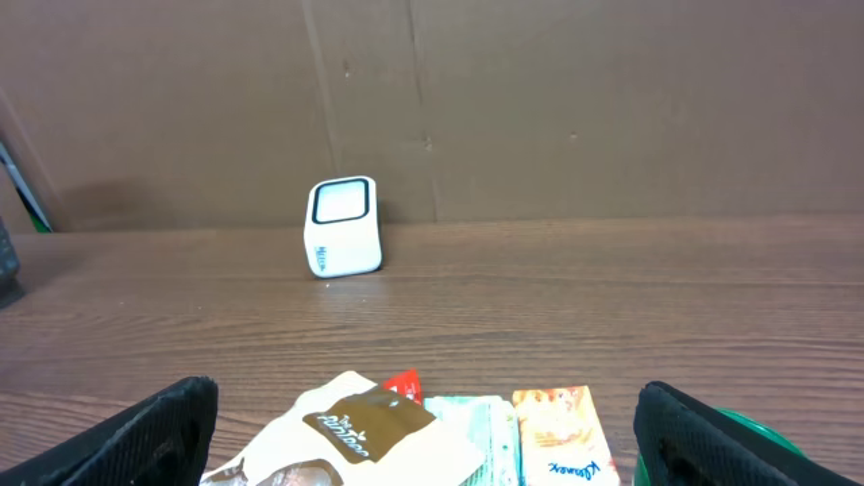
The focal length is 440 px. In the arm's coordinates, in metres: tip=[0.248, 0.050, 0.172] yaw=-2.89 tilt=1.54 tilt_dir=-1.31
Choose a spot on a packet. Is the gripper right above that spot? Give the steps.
Packet: at (564, 447)
Spot straight below the gripper: below the image
Error right in the image ≈ 0.061 m
Error up in the image ≈ 0.108 m
Image right, in the arm's axes = (cos(yaw), sin(yaw)) = (cos(-2.89), sin(-2.89)) = (-0.969, -0.249)
Image up, in the arm's axes = (-sin(yaw), cos(yaw)) = (0.249, -0.969)
Move = error right * image right + error up * image up = 0.061 * (-0.969, -0.249) + 0.108 * (0.249, -0.969) = (-0.032, -0.120) m
Goal = tip + move = (0.248, 0.050) + (-0.032, -0.120) = (0.216, -0.070) m
Length of the move = sqrt((-0.032)^2 + (-0.120)^2) = 0.124 m
Lined up (within 0.02 m)? 0.124 >= 0.02, so no
